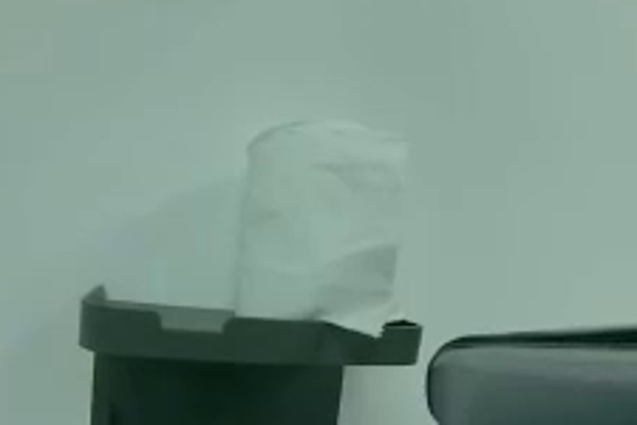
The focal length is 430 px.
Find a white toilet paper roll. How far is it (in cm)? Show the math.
Pixel: (326, 182)
Edges: (313, 319), (332, 121)
Size in the image = sqrt((332 - 313)**2 + (319 - 121)**2) = 199 px
Real size ~ 9.3 cm
Depth = focal length * real size / size in the image = 430 * 9.3 / 199 = 20.1 cm
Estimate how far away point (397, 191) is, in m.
0.187
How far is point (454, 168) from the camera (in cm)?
32.1
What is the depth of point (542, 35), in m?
0.354
